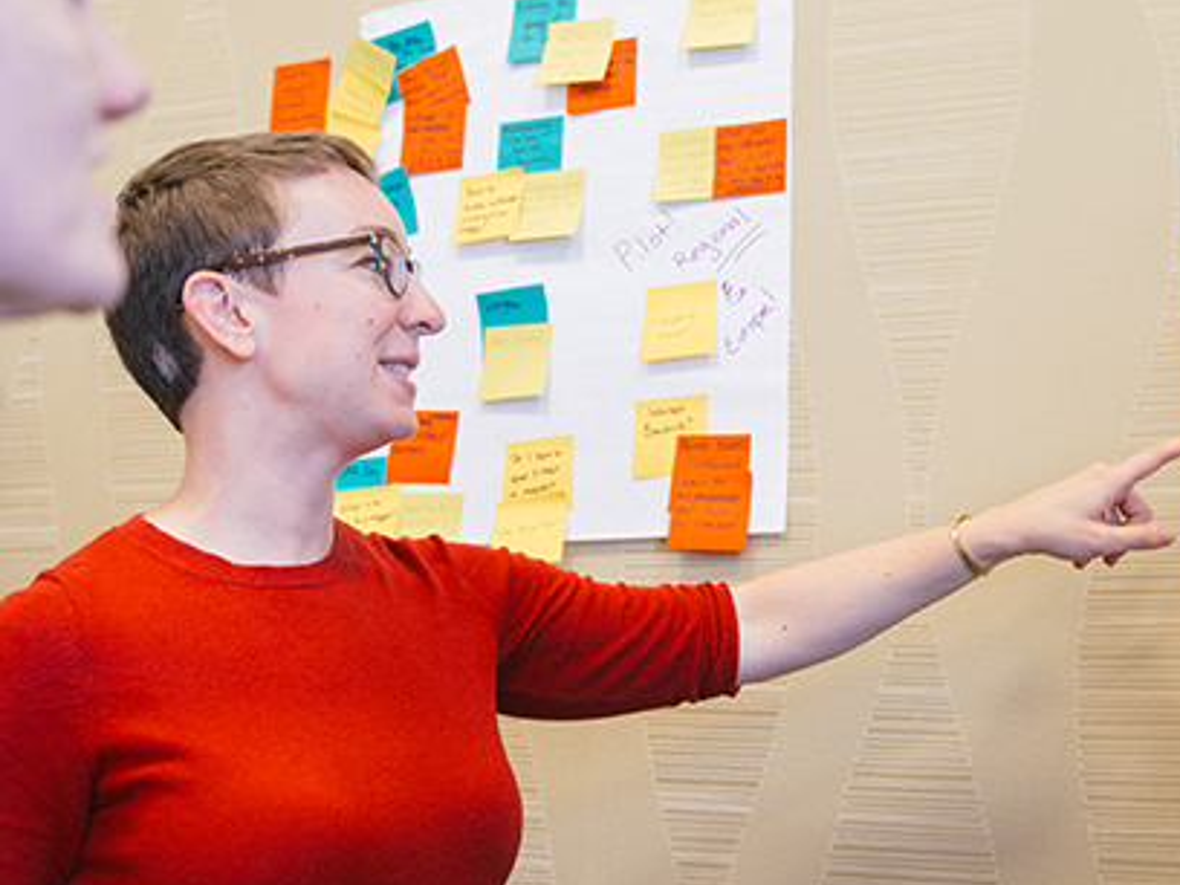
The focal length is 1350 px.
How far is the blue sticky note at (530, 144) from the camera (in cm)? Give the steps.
Opposite edges: (498, 144), (562, 144)
Actual size ≈ 7.6 cm
Size in pixels = 562 - 498 = 64 px
Distance = focal length × actual size / size in pixels = 1350 × 7.6 / 64 = 160.3 cm
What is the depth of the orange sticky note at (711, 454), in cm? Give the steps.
Opposite edges: (674, 454), (750, 453)
Actual size ≈ 8.2 cm
Size in pixels = √((750 - 674)² + (454 - 453)²) = 76 px
Distance = focal length × actual size / size in pixels = 1350 × 8.2 / 76 = 145.7 cm
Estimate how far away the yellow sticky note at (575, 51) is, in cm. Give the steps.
Opposite edges: (543, 52), (611, 52)
Actual size ≈ 8.1 cm
Size in pixels = 611 - 543 = 68 px
Distance = focal length × actual size / size in pixels = 1350 × 8.1 / 68 = 160.8 cm
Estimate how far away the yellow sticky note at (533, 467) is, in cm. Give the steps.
Opposite edges: (570, 435), (570, 508)
Actual size ≈ 8.4 cm
Size in pixels = 508 - 435 = 73 px
Distance = focal length × actual size / size in pixels = 1350 × 8.4 / 73 = 155.3 cm
